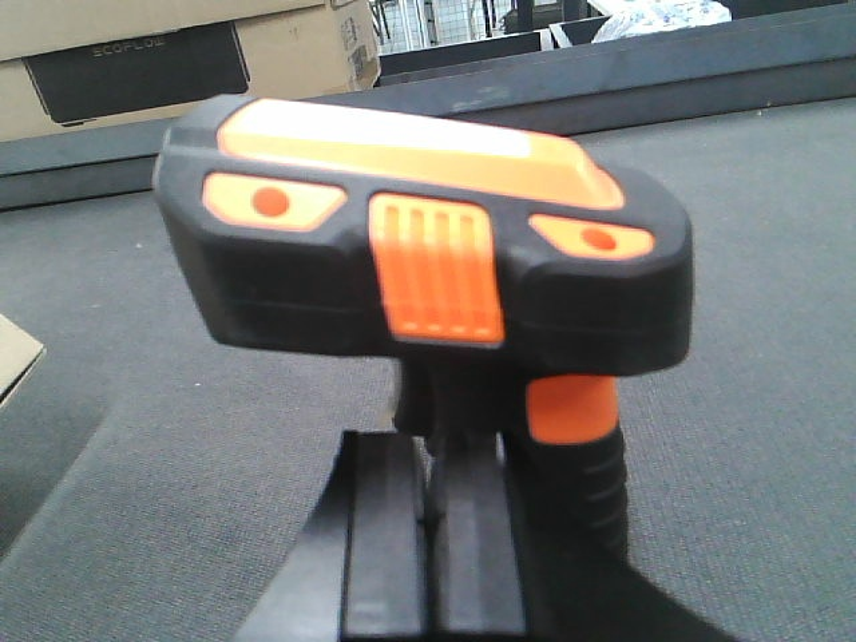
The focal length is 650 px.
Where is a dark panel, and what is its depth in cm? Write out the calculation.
Pixel: (135, 68)
Opposite edges: (38, 92), (240, 55)
Span in pixels = sqrt((240 - 38)^2 + (92 - 55)^2) = 205 px
Real span ≈ 23.7 cm
Distance = focal length * real span / span in pixels = 650 * 23.7 / 205 = 75.1 cm
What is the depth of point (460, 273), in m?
0.099
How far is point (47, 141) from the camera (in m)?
0.730
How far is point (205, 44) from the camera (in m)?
0.702
